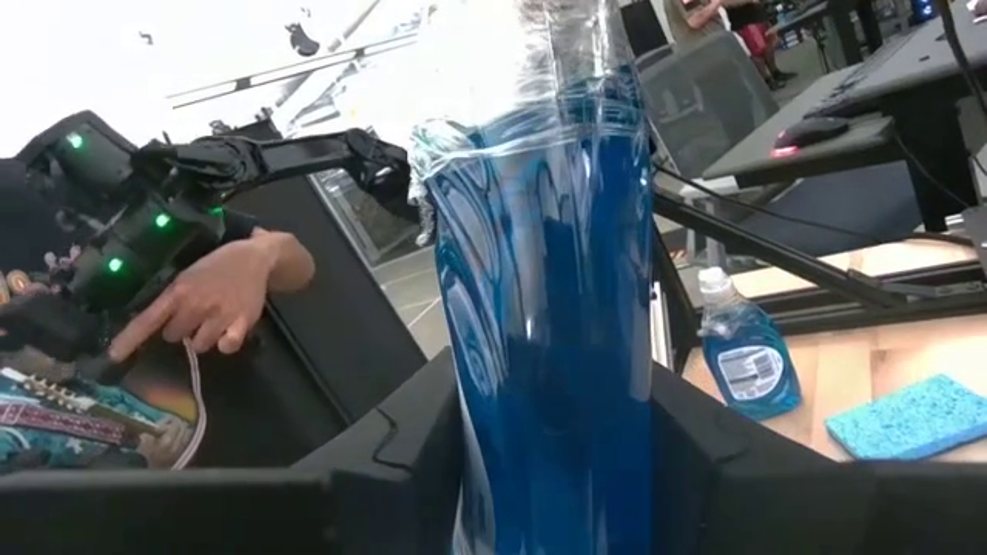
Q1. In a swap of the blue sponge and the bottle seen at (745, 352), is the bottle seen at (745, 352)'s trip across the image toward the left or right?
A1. right

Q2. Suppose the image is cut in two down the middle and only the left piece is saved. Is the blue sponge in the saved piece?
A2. no

